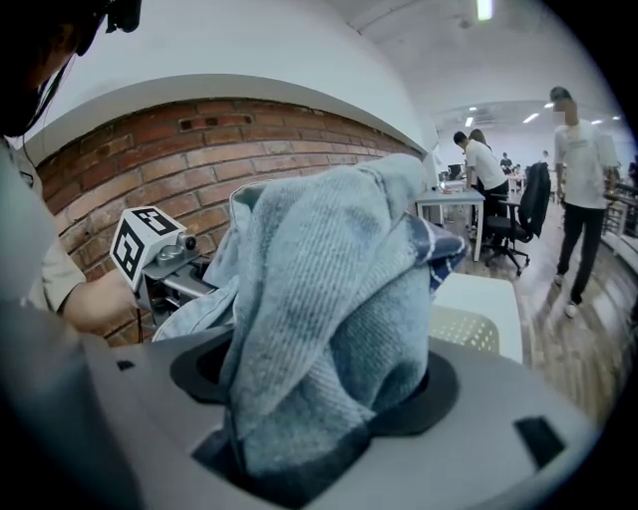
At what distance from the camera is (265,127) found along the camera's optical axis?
40.9 cm

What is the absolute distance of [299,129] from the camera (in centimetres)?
49.5

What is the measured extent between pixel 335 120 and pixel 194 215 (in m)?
0.777

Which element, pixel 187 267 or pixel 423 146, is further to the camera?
pixel 423 146

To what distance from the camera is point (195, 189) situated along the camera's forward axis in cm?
31.7

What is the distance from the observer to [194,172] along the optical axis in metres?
0.307

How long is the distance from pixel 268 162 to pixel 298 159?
12.8 centimetres

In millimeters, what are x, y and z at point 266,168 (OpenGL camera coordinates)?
(-151, 277, -437)

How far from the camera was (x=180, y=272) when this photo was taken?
140 mm

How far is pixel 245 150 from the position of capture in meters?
0.385

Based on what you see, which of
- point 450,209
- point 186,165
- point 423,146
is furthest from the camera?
point 450,209

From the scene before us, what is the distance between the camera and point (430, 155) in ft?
6.135

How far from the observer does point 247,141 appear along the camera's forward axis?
1.257 ft

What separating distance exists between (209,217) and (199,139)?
0.749 feet

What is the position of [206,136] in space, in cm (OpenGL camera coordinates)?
(-30.0, 33.1, -30.5)

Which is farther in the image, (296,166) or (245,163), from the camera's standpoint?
(296,166)

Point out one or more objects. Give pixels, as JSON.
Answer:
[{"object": "pale perforated basket", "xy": [468, 328]}]

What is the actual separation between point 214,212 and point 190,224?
0.070 meters
